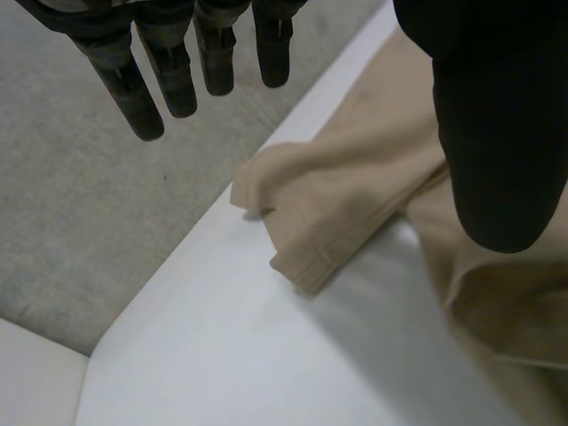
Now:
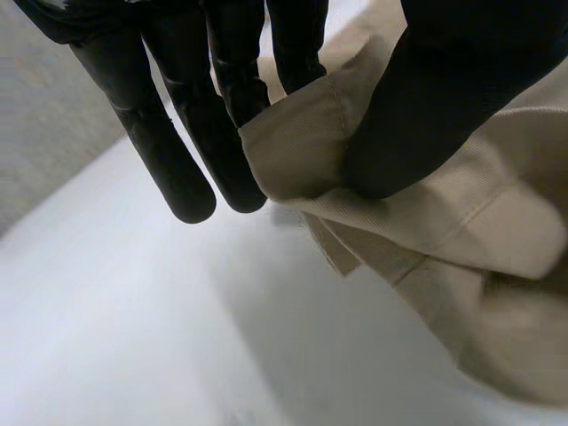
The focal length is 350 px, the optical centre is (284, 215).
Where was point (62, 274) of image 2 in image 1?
[138, 395]
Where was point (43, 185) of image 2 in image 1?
[123, 293]
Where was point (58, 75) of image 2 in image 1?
[123, 198]
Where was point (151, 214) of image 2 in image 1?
[206, 328]
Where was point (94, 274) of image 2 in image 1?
[162, 398]
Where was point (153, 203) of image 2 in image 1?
[208, 316]
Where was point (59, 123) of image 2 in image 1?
[129, 237]
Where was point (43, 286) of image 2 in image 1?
[123, 407]
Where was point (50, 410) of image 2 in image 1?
out of view
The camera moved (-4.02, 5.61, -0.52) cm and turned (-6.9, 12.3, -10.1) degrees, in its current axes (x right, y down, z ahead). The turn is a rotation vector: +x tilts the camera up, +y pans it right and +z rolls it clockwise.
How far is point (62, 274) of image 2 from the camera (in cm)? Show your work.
Same point in image 1: (138, 395)
Lens distortion: small
Corrected for the turn = (138, 395) rotated by (6.9, -12.3, 10.1) degrees = (21, 327)
Shift in y = 327 − 274 = 53 px
Pixels from centre = 327 − 215 = 112 px
Depth = (focal length × move down − pixels from centre × move ahead) ÷ shift = (350 × 5.61 − 112 × (-0.52)) ÷ 53 = (1963.5 − (-58.24)) ÷ 53 = 2021.74 ÷ 53 = 38.1 cm
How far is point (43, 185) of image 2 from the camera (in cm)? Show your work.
Same point in image 1: (123, 293)
Lens distortion: small
Corrected for the turn = (123, 293) rotated by (6.9, -12.3, 10.1) degrees = (15, 218)
Shift in y = 218 − 185 = 33 px
Pixels from centre = 218 − 215 = 3 px
Depth = (focal length × move down − pixels from centre × move ahead) ÷ shift = (350 × 5.61 − 3 × (-0.52)) ÷ 33 = (1963.5 − (-1.56)) ÷ 33 = 1965.06 ÷ 33 = 59.5 cm
